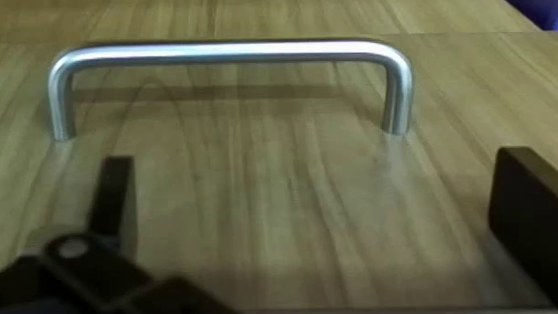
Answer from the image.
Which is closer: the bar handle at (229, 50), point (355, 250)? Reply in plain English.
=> When the bar handle at (229, 50) and point (355, 250) are compared by distance to the camera, the closer is point (355, 250).
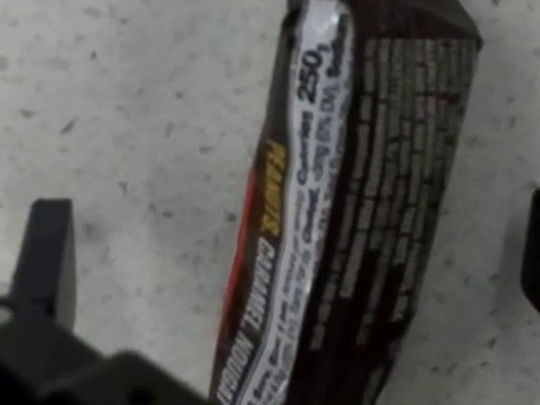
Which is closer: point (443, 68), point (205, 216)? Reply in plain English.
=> When point (443, 68) and point (205, 216) are compared by distance to the camera, the closer is point (443, 68).
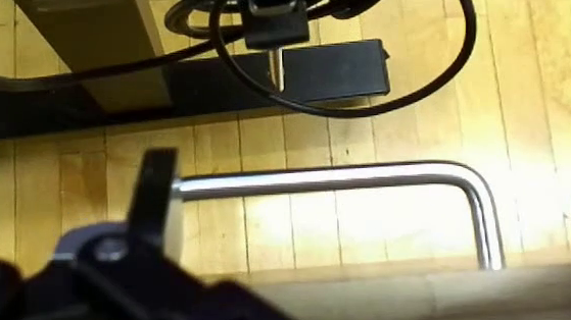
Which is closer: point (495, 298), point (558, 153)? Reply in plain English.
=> When point (495, 298) and point (558, 153) are compared by distance to the camera, the closer is point (495, 298).
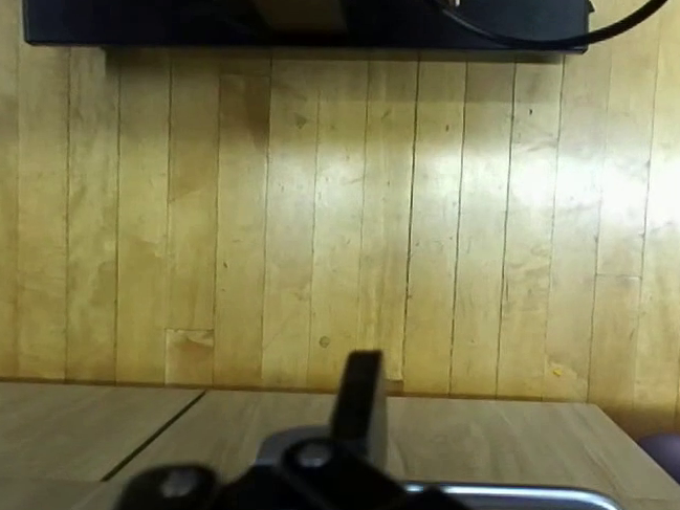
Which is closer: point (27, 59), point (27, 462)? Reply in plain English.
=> When point (27, 59) and point (27, 462) are compared by distance to the camera, the closer is point (27, 462).
